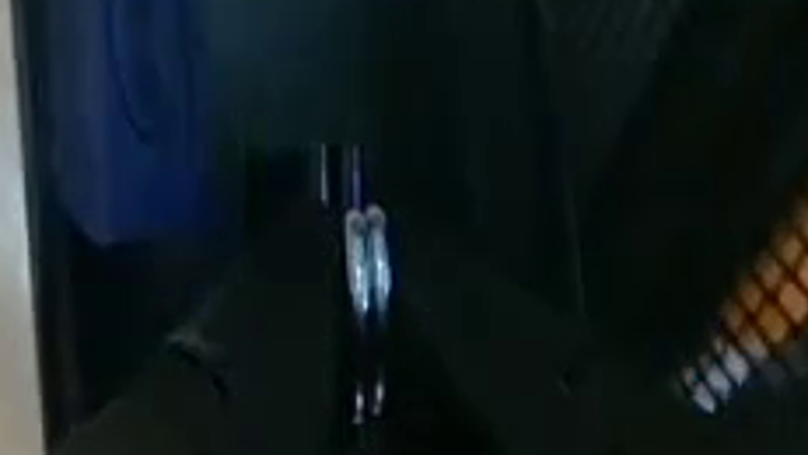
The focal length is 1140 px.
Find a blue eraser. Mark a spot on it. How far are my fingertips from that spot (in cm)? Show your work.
Where the fingertips would meet: at (372, 261), depth ≈ 10.9 cm
Blue eraser: at (131, 96), depth ≈ 13.2 cm
Forward = object depth − fingertip depth = 13.2 − 10.9 = 2.3 cm
Right of the fingertips ≈ -2.6 cm
Down from the fingertips ≈ -1.5 cm
Total distance = √(forward² + right² + down²) = √(2.3² + (-2.6)² + (-1.5)²) = 3.8 cm
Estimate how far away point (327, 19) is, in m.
0.154
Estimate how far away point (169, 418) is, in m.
0.065
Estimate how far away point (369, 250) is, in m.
0.094
